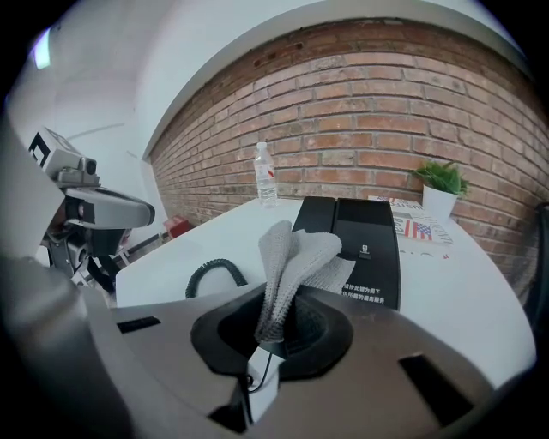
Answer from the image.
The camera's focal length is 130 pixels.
1. How much distance separates the camera from pixel 348,147? Answer in m.
0.36
2. I'd like the distance from the camera to pixel 328,167. Answer in m.
0.42
3. Distance from camera to pixel 196,202 minus distance to pixel 308,103: what is it? Answer in m.
0.69
4. Distance of pixel 252,274 from the lens? Answer in m.
0.19
5. What's the distance from my viewpoint to pixel 217,140? Answer in m.
0.64
